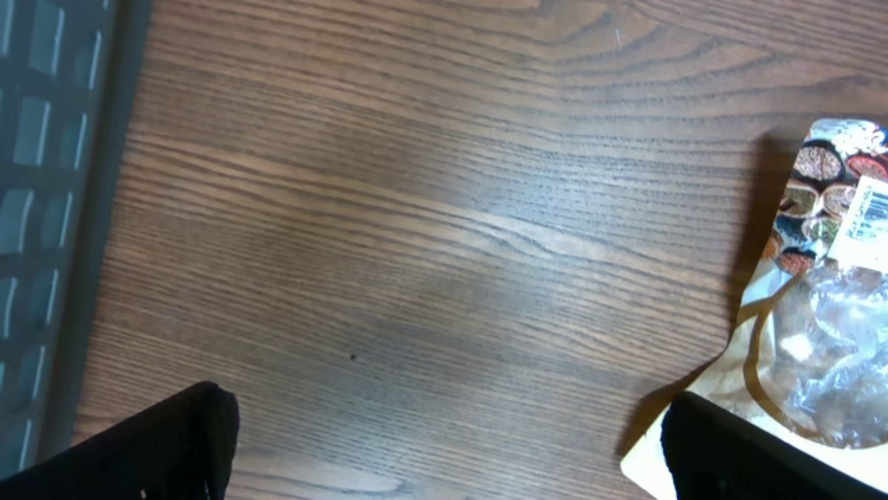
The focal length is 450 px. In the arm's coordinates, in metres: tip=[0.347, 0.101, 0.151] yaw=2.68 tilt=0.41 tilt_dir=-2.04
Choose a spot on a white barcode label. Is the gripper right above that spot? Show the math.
White barcode label: pixel (858, 249)
Where the gripper would land: (443, 299)
Error right in the image: about 0.189 m
Error up in the image: about 0.033 m
Image right, in the arm's axes = (cos(yaw), sin(yaw)) = (cos(2.68), sin(2.68)) = (-0.895, 0.445)
Image up, in the arm's axes = (-sin(yaw), cos(yaw)) = (-0.445, -0.895)
Move = error right * image right + error up * image up = 0.189 * (-0.895, 0.445) + 0.033 * (-0.445, -0.895) = (-0.184, 0.055) m
Goal = tip + move = (0.347, 0.101) + (-0.184, 0.055) = (0.163, 0.156) m
Length of the move = sqrt((-0.184)^2 + 0.055^2) = 0.192 m
Lined up (within 0.02 m)? 0.192 >= 0.02, so no
